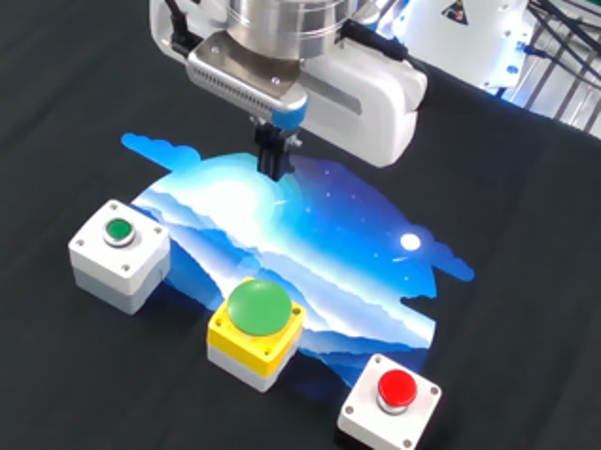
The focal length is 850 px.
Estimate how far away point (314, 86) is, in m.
0.56
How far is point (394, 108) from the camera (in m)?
0.53
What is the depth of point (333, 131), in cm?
57.7
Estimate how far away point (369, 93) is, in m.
0.53
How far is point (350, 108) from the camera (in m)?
0.56
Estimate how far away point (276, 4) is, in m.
0.49
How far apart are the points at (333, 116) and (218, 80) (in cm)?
9.6
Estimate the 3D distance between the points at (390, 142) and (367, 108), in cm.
2.8
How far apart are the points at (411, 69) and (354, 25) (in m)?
0.04
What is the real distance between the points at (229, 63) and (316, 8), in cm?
11.3
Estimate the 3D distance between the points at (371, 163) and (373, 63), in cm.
7.5
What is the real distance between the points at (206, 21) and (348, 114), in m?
0.11
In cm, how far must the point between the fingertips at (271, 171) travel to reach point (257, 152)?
2.9
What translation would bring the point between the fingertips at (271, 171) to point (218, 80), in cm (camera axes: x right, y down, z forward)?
-3.3, -6.2, -7.5
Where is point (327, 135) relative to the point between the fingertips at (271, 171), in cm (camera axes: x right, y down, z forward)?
4.5, -2.1, -10.0
